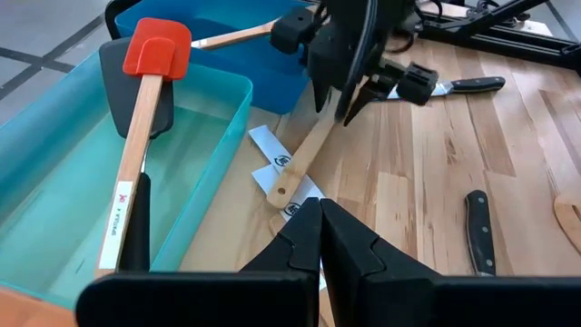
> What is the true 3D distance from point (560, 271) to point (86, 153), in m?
My estimate is 0.525 m.
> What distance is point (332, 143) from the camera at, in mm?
Depth: 378 mm.
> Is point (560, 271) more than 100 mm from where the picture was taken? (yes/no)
yes
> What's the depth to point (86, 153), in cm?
Somewhere near 32.7 cm.
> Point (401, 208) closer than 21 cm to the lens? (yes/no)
no
